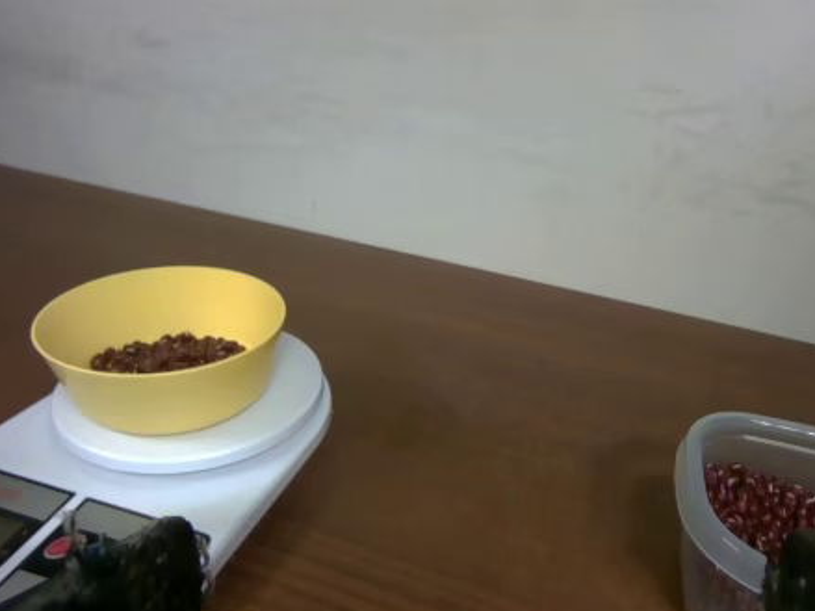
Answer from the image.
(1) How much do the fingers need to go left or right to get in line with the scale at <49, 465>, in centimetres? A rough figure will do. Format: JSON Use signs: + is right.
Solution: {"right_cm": -22}
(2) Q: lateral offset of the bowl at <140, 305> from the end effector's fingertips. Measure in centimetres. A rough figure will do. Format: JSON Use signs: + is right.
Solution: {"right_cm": -21}
